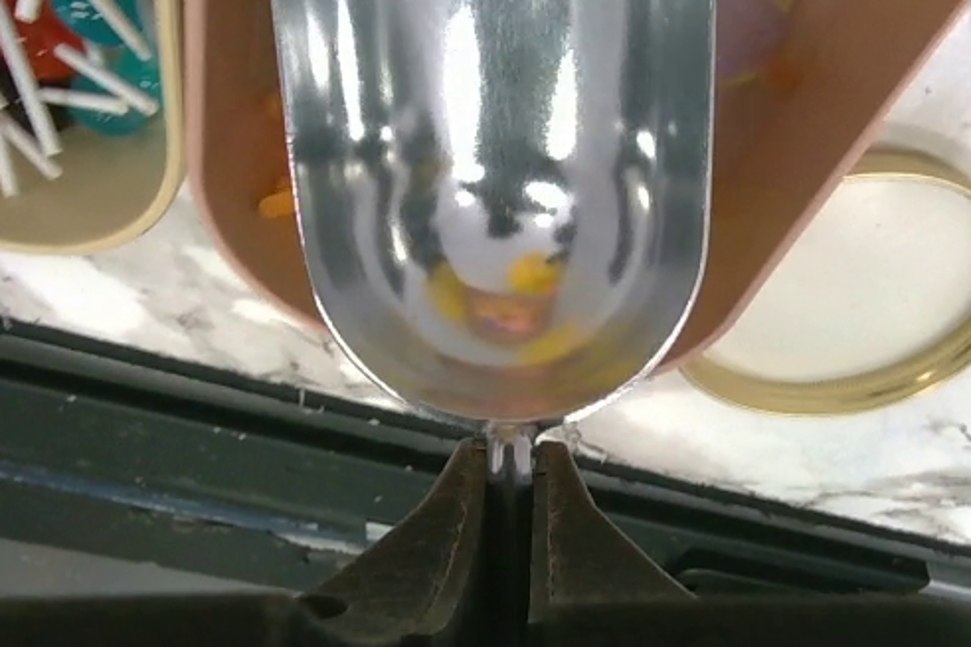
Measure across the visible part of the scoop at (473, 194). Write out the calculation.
Physical size ≈ 6.1 cm
Opposite edges: (297, 194), (706, 194)
Size in the image = 706 - 297 = 409 px
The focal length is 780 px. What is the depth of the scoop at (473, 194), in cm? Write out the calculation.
Distance = focal length × physical size / size in the image = 780 × 6.1 / 409 = 11.6 cm
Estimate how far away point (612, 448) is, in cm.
26.5
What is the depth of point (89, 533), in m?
0.33
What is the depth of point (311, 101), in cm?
11.0
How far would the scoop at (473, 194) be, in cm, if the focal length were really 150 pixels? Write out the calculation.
Distance = focal length × physical size / size in the image = 150 × 6.1 / 409 = 2.2 cm
